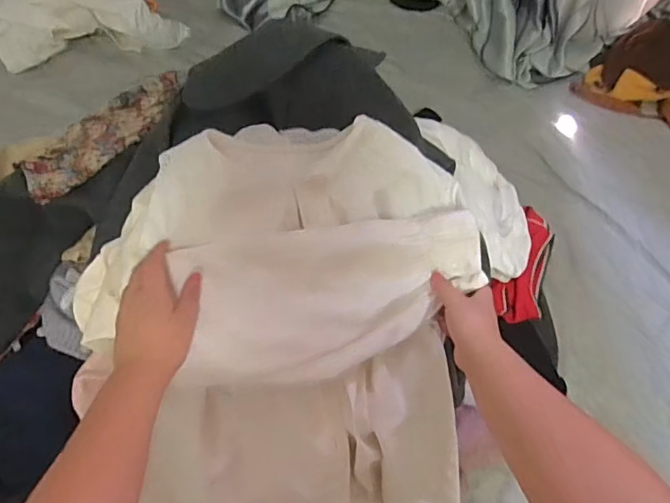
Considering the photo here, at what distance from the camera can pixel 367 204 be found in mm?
611

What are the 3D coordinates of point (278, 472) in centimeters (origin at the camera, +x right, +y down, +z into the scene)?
(-6.2, 23.8, 57.4)

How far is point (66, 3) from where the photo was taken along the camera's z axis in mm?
1020

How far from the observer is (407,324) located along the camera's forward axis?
58.1 centimetres

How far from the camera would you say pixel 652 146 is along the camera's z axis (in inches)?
44.15

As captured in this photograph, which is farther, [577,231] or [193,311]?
[577,231]

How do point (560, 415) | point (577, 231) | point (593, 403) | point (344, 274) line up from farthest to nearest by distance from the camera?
point (577, 231) > point (593, 403) > point (344, 274) > point (560, 415)

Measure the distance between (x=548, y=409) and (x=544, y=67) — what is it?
0.929 metres

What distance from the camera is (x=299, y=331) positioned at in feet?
1.740

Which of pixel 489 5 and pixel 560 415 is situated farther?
pixel 489 5

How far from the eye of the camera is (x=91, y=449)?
352 millimetres

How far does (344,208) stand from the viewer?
1.955 ft

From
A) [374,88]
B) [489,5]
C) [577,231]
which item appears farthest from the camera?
[489,5]

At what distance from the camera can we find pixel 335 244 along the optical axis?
1.823 feet

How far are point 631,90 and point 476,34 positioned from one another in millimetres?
343

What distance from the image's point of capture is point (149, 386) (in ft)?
1.327

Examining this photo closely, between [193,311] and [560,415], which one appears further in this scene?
[193,311]

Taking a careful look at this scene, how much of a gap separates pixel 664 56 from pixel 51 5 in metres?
1.277

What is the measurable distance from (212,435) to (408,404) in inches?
8.88

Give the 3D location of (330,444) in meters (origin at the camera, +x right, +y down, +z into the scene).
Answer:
(-0.007, 0.210, 0.583)

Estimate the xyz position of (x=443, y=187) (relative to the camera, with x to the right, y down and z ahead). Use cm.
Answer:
(13.0, -7.9, 63.3)

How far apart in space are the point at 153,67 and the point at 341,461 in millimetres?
928

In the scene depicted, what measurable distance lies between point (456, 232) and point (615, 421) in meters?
0.533
